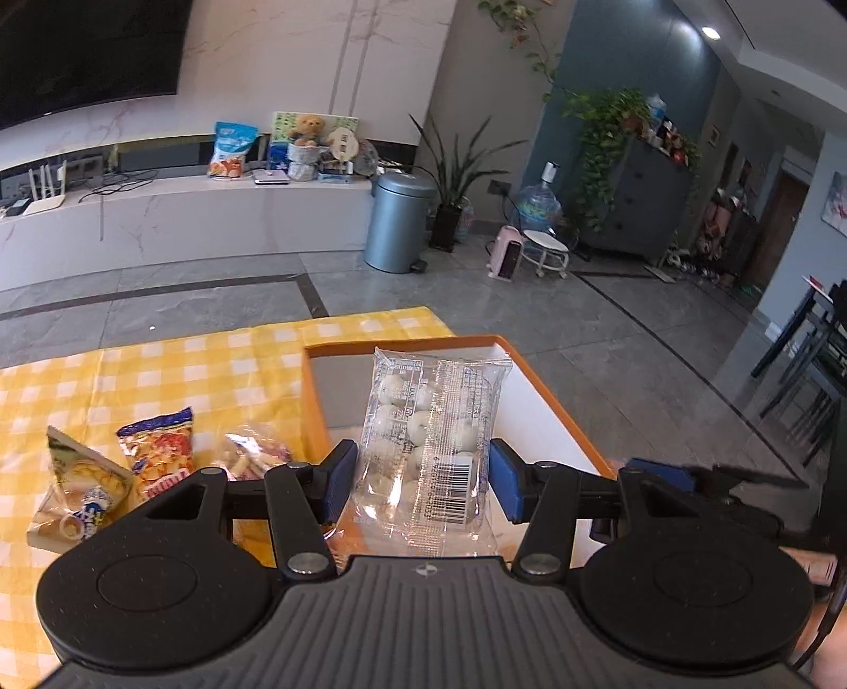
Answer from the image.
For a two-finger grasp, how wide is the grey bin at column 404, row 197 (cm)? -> 22.5cm
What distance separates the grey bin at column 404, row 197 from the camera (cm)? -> 147.1cm
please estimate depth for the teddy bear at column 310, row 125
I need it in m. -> 1.445m
